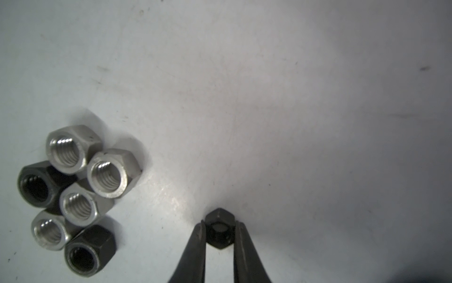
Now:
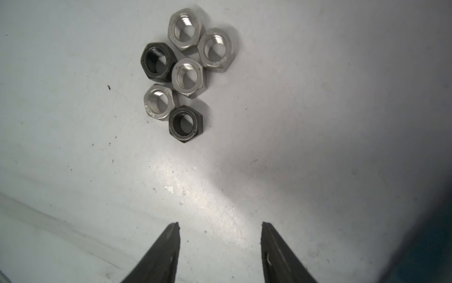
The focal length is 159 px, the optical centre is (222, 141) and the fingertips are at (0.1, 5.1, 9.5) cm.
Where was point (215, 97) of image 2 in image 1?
[126, 214]
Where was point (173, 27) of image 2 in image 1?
[50, 153]
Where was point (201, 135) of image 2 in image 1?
[114, 255]
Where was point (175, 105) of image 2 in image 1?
[71, 235]
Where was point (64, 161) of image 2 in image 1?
out of view
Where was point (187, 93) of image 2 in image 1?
[82, 224]
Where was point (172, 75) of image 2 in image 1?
[60, 204]
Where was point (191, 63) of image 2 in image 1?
[80, 193]
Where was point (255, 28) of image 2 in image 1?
[162, 141]
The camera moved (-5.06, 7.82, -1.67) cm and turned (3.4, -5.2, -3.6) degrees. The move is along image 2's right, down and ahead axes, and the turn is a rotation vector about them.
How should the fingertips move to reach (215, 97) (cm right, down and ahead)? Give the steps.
Same point in image 1: (126, 214)
Lens distortion: small
Without the rotation = (126, 214) rotated by (-3.4, 5.2, 3.6) degrees = (138, 216)
Parallax in y = 216 − 97 = 119 px
Pixels from centre = 216 − 141 = 75 px
Depth = (focal length × move down − pixels from centre × move ahead) / parallax = (159 × 7.82 − 75 × (-1.67)) / 119 = (1243.38 − (-125.25)) / 119 = 1368.63 / 119 = 11.5 cm
Right of the camera ≈ -0.5 cm
Down from the camera ≈ -2.9 cm
From the fingertips = (right, down, depth) − fingertips = (-0.5, -2.9, 11.5) − (0.1, 5.1, 9.5) = (-0.6, -8.0, 2.0) cm
Is that point where the fingertips would close? no
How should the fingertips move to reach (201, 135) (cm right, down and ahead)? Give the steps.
Same point in image 1: (114, 255)
Lens distortion: small
Without the rotation = (114, 255) rotated by (-3.4, 5.2, 3.6) degrees = (123, 256)
Parallax in y = 256 − 135 = 121 px
Pixels from centre = 256 − 141 = 115 px
Depth = (focal length × move down − pixels from centre × move ahead) / parallax = (159 × 7.82 − 115 × (-1.67)) / 121 = (1243.38 − (-192.05)) / 121 = 1435.43 / 121 = 11.9 cm
Right of the camera = (x − centre x) × depth / focal length = (201 − 222) × 11.9 / 159 = -1.6 cm
Down from the camera = (y − centre y) × depth / focal length = (135 − 141) × 11.9 / 159 = -0.4 cm
From the fingertips = (right, down, depth) − fingertips = (-1.6, -0.4, 11.9) − (0.1, 5.1, 9.5) = (-1.7, -5.5, 2.4) cm
Is that point where the fingertips would close? no
